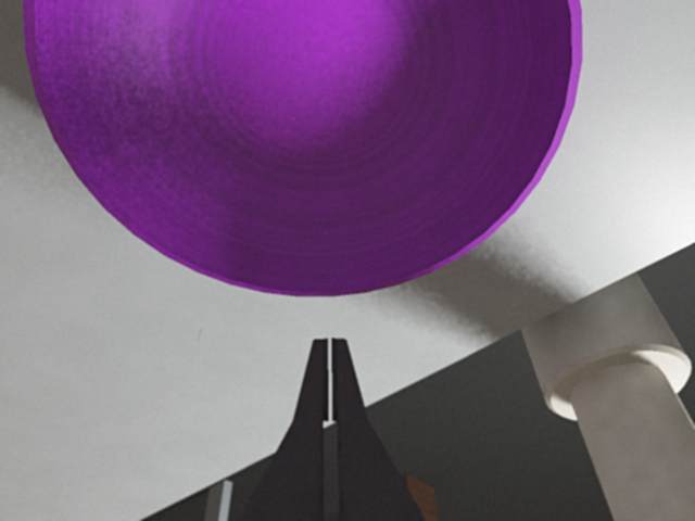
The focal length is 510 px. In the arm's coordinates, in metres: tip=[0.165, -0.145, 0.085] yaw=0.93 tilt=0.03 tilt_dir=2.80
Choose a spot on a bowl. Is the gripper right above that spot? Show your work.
Bowl: at (307, 127)
Spot straight below the gripper: (330, 126)
Offset right in the image ≈ -0.009 m
Offset up in the image ≈ 0.000 m
Image right, in the arm's axes = (cos(yaw), sin(yaw)) = (cos(0.93), sin(0.93)) = (0.598, 0.802)
Image up, in the arm's axes = (-sin(yaw), cos(yaw)) = (-0.802, 0.598)
Move = offset right × image right + offset up × image up = -0.009 × (0.598, 0.802) + 0.000 × (-0.802, 0.598) = (-0.005, -0.007) m
Target = tip + move = (0.165, -0.145) + (-0.005, -0.007) = (0.160, -0.152) m
Distance to move = √((-0.005)² + (-0.007)²) = 0.009 m
Lined up (within 0.02 m)? 0.009 < 0.02, so yes
